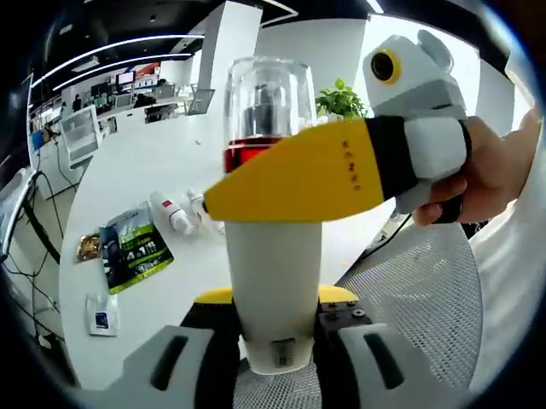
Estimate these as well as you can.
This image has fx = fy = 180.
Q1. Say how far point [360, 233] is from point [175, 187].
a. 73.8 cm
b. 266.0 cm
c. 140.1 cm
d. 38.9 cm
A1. d

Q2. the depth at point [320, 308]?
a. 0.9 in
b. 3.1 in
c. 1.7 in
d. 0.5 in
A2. b

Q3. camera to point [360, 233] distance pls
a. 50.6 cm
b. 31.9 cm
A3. b

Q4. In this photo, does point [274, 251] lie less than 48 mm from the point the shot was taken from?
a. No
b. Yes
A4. a

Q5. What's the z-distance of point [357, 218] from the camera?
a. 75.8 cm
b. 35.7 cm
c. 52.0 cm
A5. b

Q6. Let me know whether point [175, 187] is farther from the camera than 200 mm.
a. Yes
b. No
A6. a

